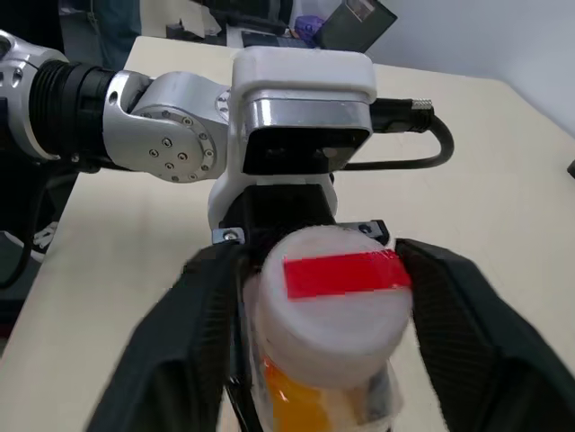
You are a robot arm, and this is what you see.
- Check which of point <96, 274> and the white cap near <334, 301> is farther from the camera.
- Point <96, 274>
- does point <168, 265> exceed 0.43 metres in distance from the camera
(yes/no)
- No
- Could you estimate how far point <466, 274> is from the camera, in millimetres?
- About 76 millimetres
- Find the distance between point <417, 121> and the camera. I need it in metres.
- About 0.141 metres
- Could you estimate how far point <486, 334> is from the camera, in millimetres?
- About 62 millimetres
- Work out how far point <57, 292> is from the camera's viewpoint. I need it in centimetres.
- About 25.4 centimetres
